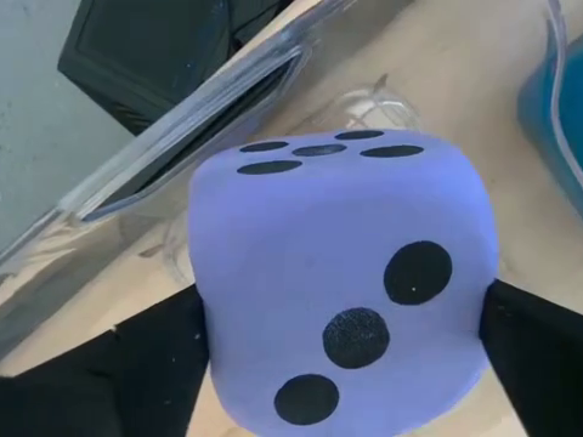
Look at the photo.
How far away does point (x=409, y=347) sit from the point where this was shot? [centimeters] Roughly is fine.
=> 10
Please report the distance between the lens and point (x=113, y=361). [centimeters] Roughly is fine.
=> 6
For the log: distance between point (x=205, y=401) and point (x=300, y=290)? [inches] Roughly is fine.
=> 6
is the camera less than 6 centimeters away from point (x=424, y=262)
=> no
